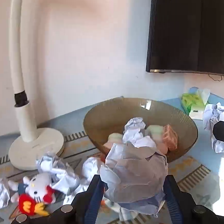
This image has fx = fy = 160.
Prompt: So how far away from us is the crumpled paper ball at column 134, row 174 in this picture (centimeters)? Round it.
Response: The depth is 10 centimeters.

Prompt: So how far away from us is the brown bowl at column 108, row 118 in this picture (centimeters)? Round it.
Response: The depth is 45 centimeters.

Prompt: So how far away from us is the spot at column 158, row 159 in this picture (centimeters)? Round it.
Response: The depth is 11 centimeters.

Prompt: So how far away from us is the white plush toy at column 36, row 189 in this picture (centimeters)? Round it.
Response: The depth is 22 centimeters.

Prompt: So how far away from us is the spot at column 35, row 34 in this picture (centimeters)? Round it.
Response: The depth is 36 centimeters.

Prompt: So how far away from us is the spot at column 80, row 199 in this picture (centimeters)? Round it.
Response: The depth is 8 centimeters.

